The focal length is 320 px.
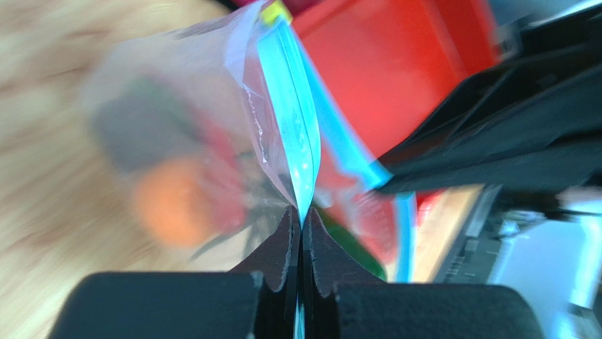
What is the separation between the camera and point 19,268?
26.7 cm

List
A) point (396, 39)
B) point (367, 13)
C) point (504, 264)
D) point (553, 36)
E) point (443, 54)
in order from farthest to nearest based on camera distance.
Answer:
point (504, 264), point (443, 54), point (396, 39), point (367, 13), point (553, 36)

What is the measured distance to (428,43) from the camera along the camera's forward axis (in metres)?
0.561

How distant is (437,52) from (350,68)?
219mm

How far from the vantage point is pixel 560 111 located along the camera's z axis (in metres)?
0.107

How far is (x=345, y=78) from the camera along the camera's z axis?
1.508 ft

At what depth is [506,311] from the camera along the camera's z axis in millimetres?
31

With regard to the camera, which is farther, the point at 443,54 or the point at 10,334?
the point at 443,54

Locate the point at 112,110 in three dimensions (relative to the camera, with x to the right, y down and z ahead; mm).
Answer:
(-181, -56, 304)

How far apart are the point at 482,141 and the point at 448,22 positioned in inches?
21.28

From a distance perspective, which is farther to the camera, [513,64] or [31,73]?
[31,73]

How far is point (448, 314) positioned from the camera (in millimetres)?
31

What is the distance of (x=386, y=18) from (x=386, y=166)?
449 mm

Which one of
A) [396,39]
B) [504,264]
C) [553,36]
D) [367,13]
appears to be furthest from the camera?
[504,264]

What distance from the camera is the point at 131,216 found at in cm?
31.2

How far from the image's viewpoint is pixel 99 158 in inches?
11.83

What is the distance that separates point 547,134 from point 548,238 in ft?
2.886

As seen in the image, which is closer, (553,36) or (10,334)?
(553,36)

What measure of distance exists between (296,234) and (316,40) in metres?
0.381

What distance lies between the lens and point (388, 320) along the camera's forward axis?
0.030 meters

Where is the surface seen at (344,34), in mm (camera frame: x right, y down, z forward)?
(63, -195, 460)

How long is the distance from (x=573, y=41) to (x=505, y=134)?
6.4cm

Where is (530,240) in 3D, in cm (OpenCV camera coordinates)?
(53.9, 16.7, 73.2)
